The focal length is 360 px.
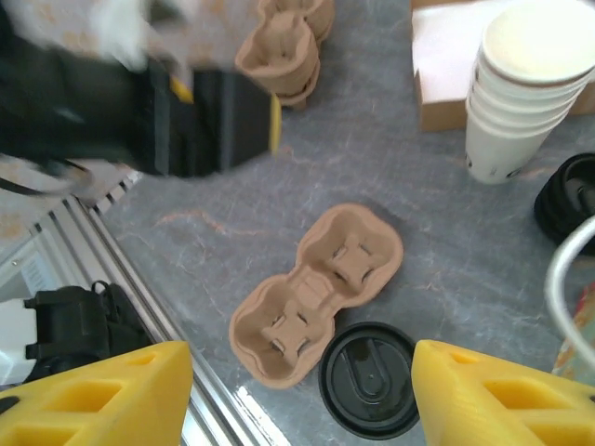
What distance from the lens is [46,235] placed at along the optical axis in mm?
591

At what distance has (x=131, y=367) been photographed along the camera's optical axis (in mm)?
74

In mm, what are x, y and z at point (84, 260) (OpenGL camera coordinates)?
(-330, -62, -547)

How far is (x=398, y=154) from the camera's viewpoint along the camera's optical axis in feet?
1.57

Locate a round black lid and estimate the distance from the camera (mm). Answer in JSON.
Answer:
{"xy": [371, 379], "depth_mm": 285}

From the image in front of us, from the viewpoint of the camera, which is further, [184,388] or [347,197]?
[347,197]

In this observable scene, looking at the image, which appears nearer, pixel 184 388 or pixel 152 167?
pixel 184 388

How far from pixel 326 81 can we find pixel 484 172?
0.28 metres

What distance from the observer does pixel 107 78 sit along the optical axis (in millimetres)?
179

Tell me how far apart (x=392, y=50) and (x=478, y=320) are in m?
0.41

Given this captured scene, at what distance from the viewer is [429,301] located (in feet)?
1.29

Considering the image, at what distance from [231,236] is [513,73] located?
365mm

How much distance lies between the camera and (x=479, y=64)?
30.3cm

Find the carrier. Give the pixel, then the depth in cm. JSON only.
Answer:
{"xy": [316, 293], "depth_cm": 38.6}

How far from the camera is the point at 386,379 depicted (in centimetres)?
28.0

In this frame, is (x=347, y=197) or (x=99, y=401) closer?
(x=99, y=401)

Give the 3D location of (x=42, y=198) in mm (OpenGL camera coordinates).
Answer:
(-426, 36, -593)

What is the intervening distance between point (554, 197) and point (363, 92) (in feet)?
0.97

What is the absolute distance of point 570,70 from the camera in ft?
0.87
